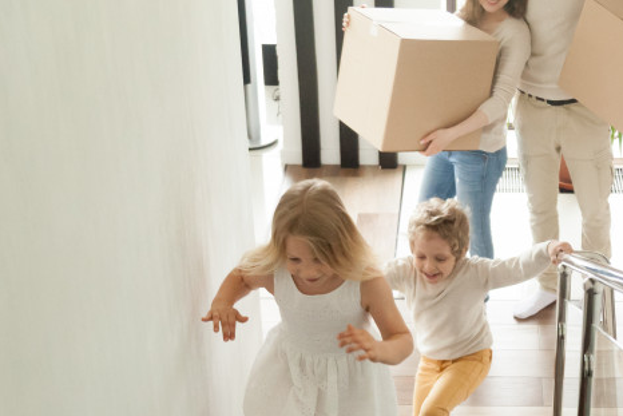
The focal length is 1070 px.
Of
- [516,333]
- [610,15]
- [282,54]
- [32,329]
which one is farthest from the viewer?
[282,54]

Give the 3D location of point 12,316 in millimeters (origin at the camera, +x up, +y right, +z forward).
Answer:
(-155, -420, 1559)

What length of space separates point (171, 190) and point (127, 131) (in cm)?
34

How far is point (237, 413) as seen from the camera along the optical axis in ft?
10.3

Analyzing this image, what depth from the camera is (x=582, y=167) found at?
390cm

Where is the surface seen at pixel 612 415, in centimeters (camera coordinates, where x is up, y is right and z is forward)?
(-41, 59, 204)

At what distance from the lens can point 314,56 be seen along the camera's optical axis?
571cm

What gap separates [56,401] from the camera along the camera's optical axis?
172cm

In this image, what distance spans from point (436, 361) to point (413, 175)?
2655 millimetres

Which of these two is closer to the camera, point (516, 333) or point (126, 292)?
point (126, 292)

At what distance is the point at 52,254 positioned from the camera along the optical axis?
5.64ft

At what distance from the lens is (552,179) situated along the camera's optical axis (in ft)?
13.3

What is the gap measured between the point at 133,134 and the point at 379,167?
379cm

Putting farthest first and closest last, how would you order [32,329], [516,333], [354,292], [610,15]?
[516,333], [610,15], [354,292], [32,329]

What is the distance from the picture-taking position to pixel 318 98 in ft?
19.1

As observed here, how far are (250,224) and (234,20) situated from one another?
2.11ft

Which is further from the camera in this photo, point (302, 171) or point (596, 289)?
point (302, 171)

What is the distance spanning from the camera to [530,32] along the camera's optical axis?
368 centimetres

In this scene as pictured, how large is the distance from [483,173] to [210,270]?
5.16ft

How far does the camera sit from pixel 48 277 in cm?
170

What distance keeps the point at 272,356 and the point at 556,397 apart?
2.76ft

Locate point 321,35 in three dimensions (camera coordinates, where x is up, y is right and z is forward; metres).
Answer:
(0.89, 0.06, 5.66)

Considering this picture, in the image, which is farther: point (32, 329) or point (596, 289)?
point (596, 289)
